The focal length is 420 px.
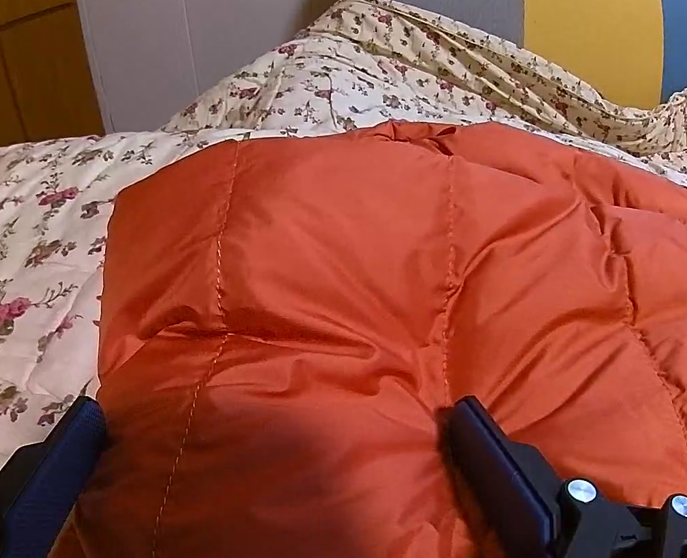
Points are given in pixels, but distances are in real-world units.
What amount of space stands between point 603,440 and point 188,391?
114mm

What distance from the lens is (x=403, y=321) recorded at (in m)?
0.119

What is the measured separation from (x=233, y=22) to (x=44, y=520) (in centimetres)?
136.3

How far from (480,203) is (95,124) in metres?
1.634

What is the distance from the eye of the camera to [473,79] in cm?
76.5

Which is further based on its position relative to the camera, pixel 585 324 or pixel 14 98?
pixel 14 98

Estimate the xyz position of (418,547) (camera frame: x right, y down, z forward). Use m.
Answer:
(0.019, 0.058, 0.078)

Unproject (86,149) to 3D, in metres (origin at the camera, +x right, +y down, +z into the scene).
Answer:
(-0.213, -0.112, 0.298)

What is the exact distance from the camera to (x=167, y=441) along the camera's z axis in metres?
0.090

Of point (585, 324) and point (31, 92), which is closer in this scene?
point (585, 324)

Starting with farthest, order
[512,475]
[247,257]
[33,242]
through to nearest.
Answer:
[33,242]
[247,257]
[512,475]

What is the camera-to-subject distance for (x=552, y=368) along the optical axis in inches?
4.49

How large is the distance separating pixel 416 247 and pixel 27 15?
1.429 metres

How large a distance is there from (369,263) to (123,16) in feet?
4.934

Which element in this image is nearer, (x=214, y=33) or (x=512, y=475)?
(x=512, y=475)

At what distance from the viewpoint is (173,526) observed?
77 millimetres

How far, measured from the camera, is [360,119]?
45.0 centimetres

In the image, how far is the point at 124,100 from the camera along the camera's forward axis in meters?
1.317

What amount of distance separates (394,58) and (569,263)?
30.05 inches

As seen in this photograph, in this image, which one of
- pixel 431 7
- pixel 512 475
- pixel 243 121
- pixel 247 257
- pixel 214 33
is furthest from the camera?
pixel 214 33

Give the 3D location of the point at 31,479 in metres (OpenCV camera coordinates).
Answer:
(-0.059, 0.040, 0.058)

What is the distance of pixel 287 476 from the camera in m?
0.083

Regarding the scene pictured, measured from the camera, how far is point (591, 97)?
2.252 feet
